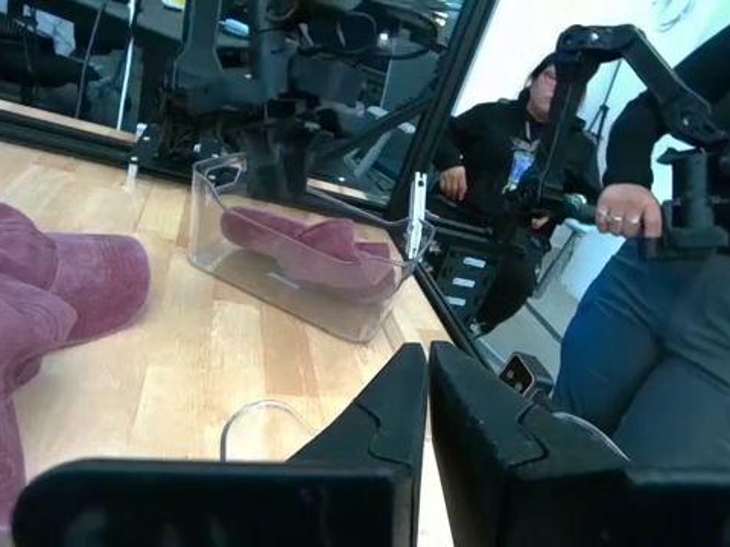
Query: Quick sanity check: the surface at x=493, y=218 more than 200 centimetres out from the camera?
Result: No
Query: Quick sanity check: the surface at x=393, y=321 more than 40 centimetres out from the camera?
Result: Yes
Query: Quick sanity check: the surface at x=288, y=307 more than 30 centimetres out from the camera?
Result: Yes
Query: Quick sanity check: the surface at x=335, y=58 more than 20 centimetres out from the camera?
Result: Yes
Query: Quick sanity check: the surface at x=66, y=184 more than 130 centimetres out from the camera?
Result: No
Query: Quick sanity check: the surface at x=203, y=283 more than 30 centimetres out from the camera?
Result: Yes
